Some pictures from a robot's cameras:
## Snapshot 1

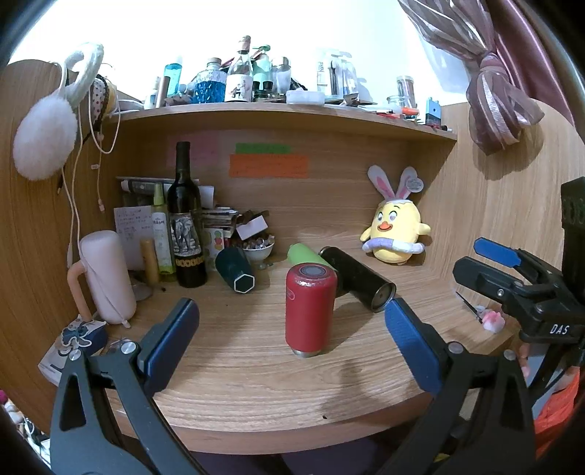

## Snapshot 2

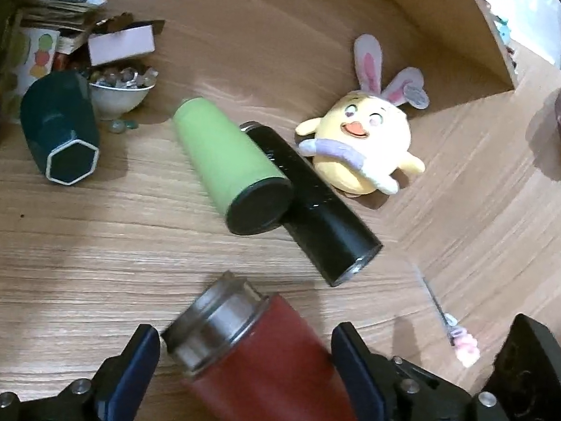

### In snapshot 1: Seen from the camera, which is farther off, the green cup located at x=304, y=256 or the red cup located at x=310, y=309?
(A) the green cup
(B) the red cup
A

